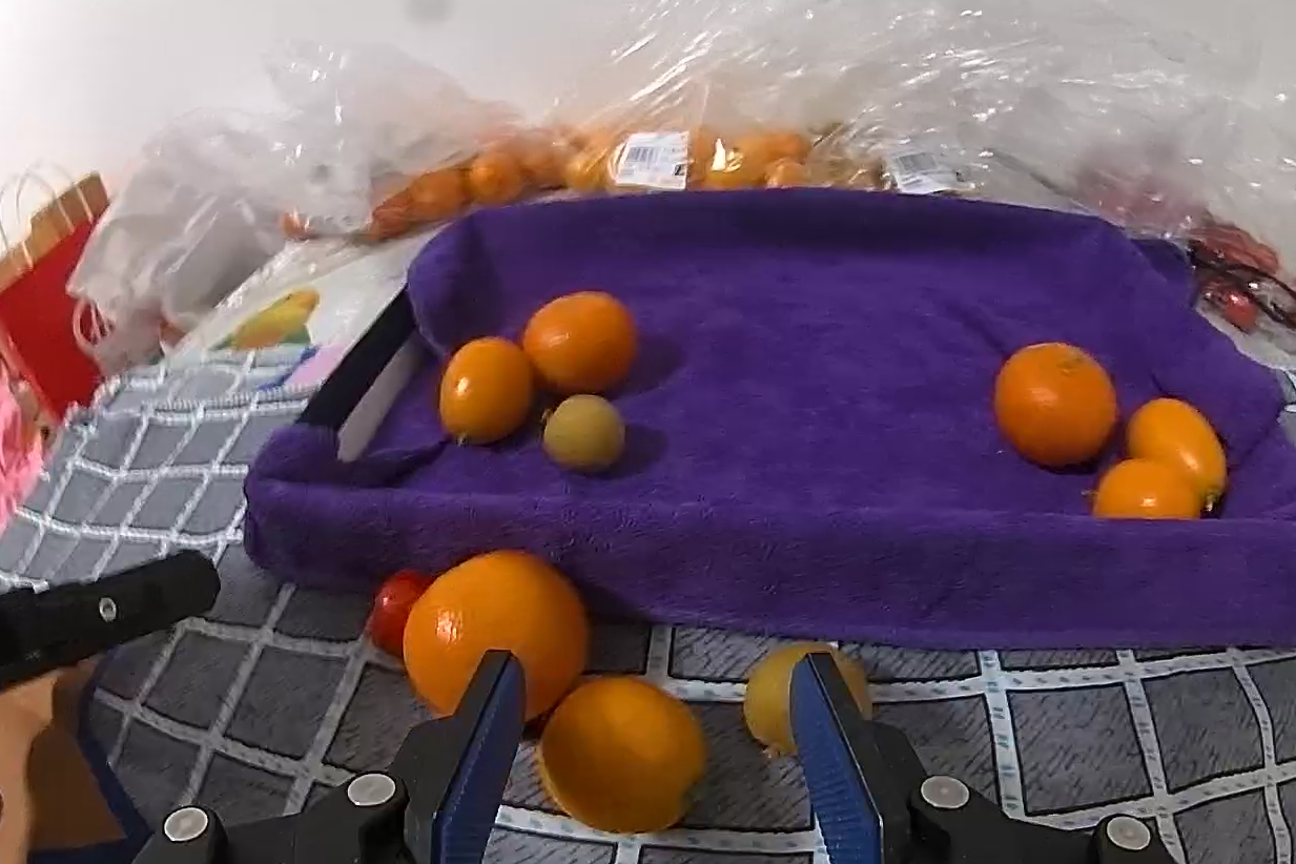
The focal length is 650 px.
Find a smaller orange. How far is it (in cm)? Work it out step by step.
Pixel: (490, 376)
Edges: (486, 338), (486, 443)
Apparent size = 443 - 338 = 105 px
Physical size ≈ 3.6 cm
Distance from the camera = focal length × physical size / apparent size = 650 × 3.6 / 105 = 22.3 cm
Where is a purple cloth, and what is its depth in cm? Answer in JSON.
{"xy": [817, 472], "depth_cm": 19.3}
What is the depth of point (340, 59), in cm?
27.1
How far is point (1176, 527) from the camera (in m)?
0.12
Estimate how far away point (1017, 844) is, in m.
0.06
